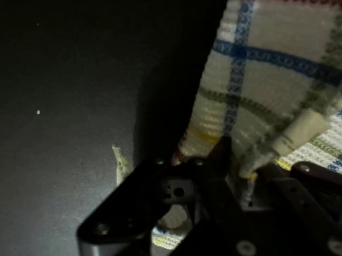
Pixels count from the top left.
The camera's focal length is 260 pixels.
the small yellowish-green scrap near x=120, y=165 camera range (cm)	22.4
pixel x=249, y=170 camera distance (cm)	13.0
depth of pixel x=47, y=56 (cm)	19.7
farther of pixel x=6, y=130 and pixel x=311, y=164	pixel x=6, y=130
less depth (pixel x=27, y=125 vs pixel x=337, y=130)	pixel x=337, y=130
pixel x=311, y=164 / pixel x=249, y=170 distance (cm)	2.8
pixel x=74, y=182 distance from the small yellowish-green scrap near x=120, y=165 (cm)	5.2
